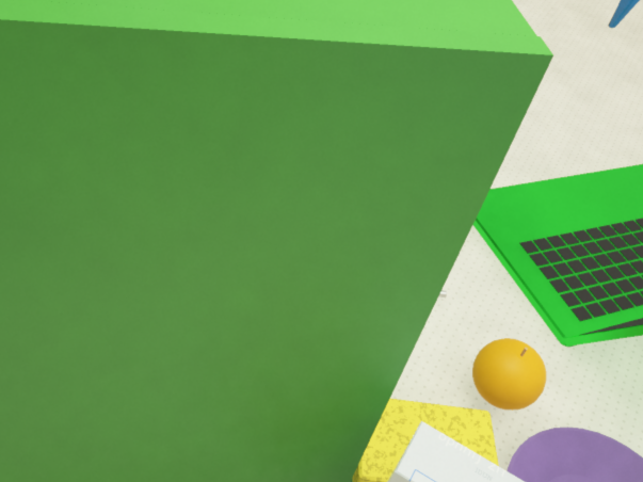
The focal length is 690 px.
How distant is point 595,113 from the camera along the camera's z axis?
3.341 ft

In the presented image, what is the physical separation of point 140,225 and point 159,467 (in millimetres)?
204

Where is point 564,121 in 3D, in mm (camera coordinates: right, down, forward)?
(342, -169, 990)

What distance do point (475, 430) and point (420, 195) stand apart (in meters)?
0.353

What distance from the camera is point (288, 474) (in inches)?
17.39

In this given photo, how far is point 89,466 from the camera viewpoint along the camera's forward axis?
39.2 cm

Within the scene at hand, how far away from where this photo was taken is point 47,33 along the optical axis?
0.652ft

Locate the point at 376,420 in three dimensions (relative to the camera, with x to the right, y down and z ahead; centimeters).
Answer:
(3.2, 10.5, 40.8)

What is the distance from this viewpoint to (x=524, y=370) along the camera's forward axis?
1.951 ft

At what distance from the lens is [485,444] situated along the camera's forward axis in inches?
22.19

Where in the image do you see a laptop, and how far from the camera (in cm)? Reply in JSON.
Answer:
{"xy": [617, 254], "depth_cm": 79.0}

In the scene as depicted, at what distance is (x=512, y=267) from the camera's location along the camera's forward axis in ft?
2.449

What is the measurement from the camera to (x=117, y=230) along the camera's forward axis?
26.1 centimetres

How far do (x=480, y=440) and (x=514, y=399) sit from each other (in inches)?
2.17
